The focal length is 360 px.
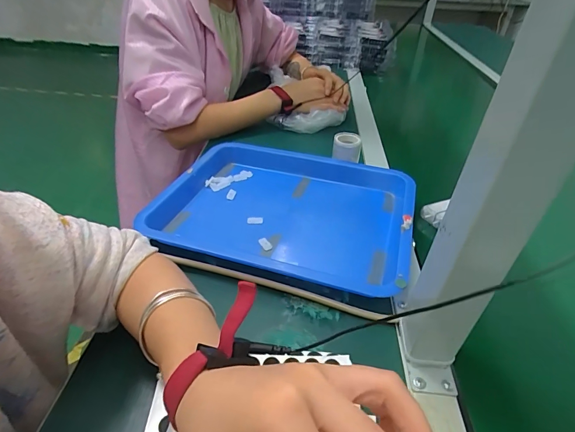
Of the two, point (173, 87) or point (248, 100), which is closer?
point (173, 87)

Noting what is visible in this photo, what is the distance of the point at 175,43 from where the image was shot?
0.630 m

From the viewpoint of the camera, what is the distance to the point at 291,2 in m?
1.337

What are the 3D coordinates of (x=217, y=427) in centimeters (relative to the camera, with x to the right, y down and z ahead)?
(-3.2, 9.8, 16.5)

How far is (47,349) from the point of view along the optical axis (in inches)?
11.30

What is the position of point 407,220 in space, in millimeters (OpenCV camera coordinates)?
(149, 6, 445)

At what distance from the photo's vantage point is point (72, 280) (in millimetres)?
268

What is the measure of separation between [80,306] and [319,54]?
1.031m

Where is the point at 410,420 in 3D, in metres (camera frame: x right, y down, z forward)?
(0.052, 0.087, 0.153)

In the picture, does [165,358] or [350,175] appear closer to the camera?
[165,358]

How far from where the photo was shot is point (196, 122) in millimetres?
664

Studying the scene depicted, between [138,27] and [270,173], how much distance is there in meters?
0.351

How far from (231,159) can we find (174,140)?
145 mm

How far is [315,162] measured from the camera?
571mm

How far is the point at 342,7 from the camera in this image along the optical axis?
1.302 metres

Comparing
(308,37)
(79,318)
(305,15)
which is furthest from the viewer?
(305,15)

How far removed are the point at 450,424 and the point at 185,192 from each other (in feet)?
1.359

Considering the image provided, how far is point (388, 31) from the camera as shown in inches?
44.98

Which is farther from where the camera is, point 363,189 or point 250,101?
point 250,101

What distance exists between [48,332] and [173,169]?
1.848 feet

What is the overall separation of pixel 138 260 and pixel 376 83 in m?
1.104

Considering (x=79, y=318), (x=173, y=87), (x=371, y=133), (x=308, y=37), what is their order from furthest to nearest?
1. (x=308, y=37)
2. (x=371, y=133)
3. (x=173, y=87)
4. (x=79, y=318)

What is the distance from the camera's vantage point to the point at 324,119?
706 millimetres
